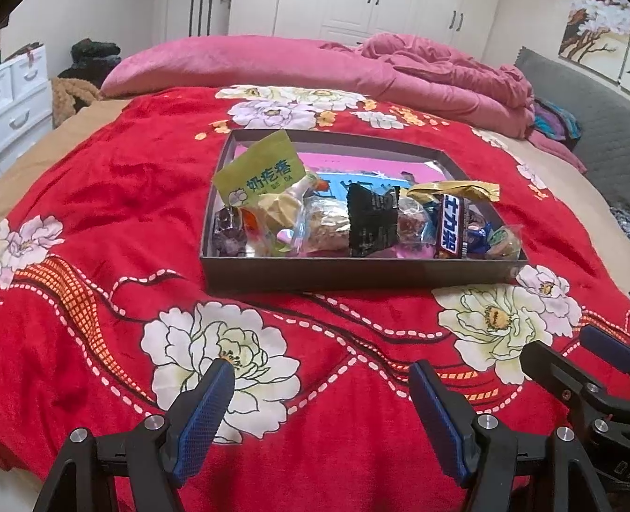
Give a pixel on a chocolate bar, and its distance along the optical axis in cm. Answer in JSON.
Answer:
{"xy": [453, 229], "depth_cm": 24.3}

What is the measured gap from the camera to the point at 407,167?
14.88 inches

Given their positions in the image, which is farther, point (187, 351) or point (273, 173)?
point (273, 173)

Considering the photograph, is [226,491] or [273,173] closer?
[226,491]

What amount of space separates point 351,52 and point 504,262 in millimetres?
1015

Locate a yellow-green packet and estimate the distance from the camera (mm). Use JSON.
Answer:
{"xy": [261, 172], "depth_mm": 217}

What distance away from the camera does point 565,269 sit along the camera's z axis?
0.288 meters

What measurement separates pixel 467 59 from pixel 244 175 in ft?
3.478

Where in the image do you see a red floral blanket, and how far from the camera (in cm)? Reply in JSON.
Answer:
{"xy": [96, 229], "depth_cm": 23.5}

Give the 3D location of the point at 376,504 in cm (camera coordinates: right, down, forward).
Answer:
(3.3, 13.6, 11.3)

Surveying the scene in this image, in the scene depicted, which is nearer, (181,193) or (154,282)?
(154,282)

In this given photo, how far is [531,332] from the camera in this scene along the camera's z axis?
204mm

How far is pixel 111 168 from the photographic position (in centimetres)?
28.6

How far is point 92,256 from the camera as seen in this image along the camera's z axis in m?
0.198

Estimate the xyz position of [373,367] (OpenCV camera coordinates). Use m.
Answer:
(0.038, 0.072, 0.176)

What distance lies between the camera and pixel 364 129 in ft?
1.431

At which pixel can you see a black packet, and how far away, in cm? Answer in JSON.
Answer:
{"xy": [372, 223], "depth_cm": 19.8}

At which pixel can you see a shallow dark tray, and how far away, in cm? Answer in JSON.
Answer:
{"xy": [363, 279], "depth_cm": 21.3}

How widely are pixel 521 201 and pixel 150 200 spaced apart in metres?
0.510

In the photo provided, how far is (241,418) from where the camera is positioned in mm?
139

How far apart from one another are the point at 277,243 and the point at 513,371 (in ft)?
0.700

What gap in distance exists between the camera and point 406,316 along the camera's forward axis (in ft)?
0.683
